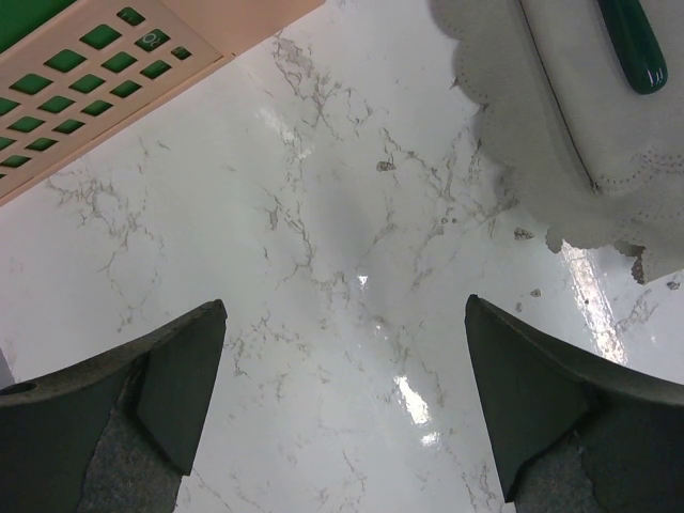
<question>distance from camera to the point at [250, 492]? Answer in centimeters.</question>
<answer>27.0 cm</answer>
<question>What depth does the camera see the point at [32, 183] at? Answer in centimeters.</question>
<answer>26.8 cm</answer>
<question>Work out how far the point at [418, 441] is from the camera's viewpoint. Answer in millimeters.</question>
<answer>251 mm</answer>
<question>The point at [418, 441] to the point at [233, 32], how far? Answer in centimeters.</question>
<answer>25.4 cm</answer>
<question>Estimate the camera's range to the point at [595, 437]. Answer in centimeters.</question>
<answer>7.1 cm</answer>
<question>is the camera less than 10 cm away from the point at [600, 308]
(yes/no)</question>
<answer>no</answer>
